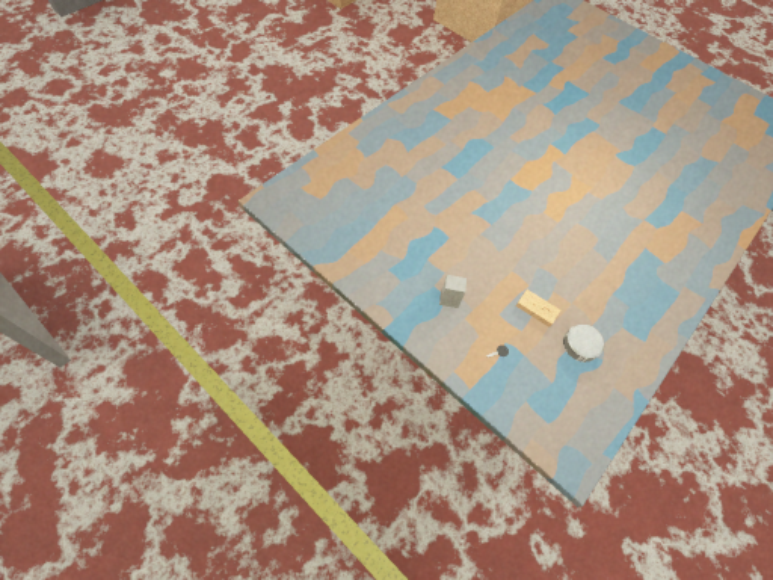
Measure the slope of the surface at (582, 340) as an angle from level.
Roughly 0°
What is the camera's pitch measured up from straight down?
Roughly 29°
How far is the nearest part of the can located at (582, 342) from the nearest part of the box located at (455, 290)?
Roughly 254 mm
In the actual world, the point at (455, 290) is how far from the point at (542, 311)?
Roughly 233 mm
